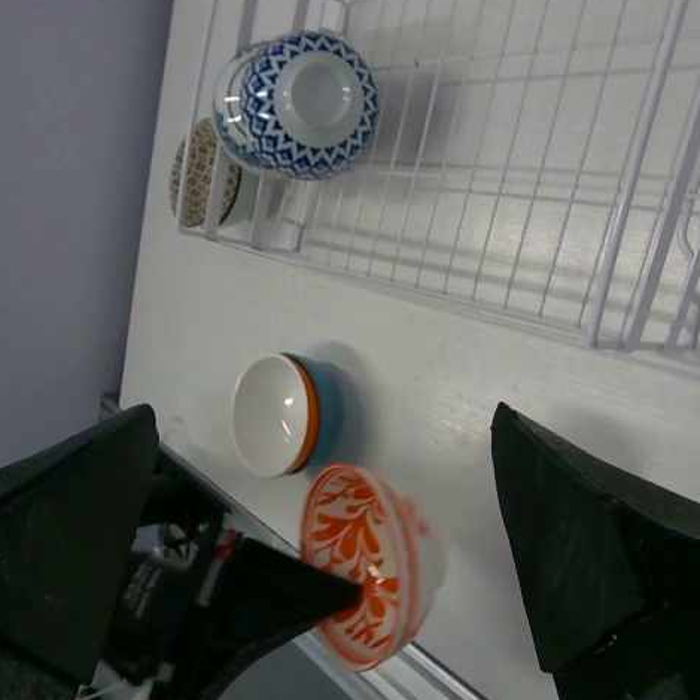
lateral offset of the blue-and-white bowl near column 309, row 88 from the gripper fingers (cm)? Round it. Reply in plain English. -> The left/right displacement of the blue-and-white bowl near column 309, row 88 relative to the tool tip is 2 cm left.
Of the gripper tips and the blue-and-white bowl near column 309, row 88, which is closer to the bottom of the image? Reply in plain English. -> The gripper tips are nearer the bottom of the image than the blue-and-white bowl near column 309, row 88.
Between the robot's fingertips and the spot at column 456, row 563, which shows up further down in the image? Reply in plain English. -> In the image, the spot at column 456, row 563 appears further down.
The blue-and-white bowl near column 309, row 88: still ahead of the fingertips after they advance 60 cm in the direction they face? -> nope
